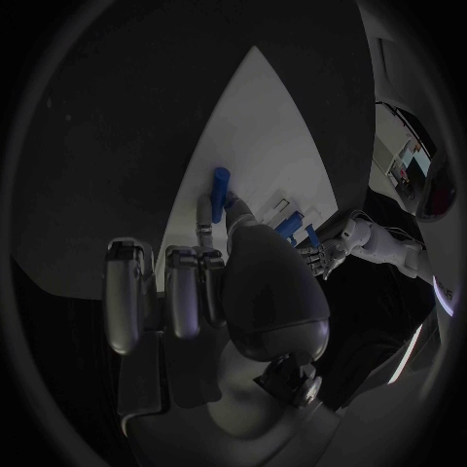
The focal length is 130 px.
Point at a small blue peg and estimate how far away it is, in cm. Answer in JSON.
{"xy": [220, 181], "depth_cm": 10.8}
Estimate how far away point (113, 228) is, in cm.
11.5
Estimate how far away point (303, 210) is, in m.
0.219
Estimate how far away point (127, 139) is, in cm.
6.8
